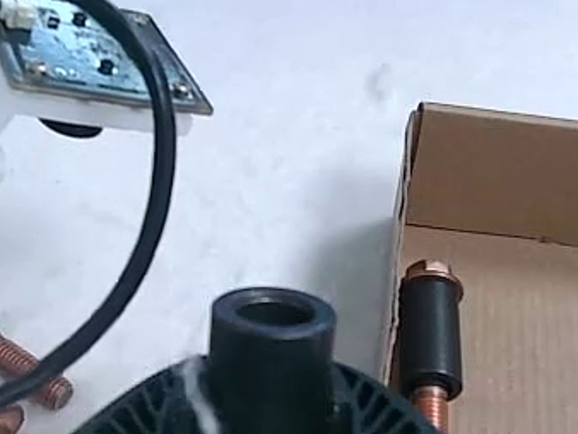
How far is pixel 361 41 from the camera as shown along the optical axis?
1.458 ft

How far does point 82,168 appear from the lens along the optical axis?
1.141 feet

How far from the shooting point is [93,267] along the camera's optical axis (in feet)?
1.007

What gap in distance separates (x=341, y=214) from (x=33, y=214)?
0.131m

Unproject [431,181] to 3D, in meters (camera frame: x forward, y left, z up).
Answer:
(0.308, -0.057, 0.014)

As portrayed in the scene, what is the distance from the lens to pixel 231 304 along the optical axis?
124 millimetres

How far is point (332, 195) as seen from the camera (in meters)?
0.346

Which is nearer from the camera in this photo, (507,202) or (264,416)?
(264,416)

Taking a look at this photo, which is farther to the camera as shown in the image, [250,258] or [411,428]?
[250,258]

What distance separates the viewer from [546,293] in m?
0.303

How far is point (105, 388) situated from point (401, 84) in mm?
235

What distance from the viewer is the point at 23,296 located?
294 mm

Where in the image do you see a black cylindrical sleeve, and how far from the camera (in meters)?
(267,332), 0.114 meters

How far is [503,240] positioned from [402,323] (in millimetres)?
89

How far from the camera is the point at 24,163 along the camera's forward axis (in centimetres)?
34.7

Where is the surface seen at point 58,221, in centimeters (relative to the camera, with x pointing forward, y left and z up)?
(32.3, 9.6, -0.2)

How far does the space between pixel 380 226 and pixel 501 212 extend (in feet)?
0.170

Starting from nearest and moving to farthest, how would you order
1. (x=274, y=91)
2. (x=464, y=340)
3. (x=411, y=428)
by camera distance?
(x=411, y=428) < (x=464, y=340) < (x=274, y=91)
